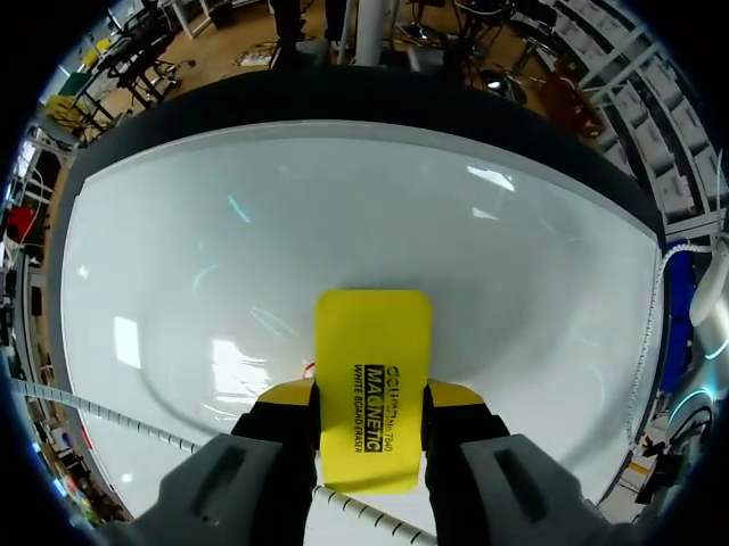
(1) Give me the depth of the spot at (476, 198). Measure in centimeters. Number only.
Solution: 13.4
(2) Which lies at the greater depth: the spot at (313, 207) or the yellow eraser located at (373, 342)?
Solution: spot at (313, 207)
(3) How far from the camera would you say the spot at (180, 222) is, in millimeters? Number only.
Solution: 120
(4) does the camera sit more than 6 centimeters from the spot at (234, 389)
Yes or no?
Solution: Yes.
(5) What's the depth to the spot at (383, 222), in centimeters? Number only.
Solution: 12.8
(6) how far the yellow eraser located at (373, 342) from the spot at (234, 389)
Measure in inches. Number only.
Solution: 3.7
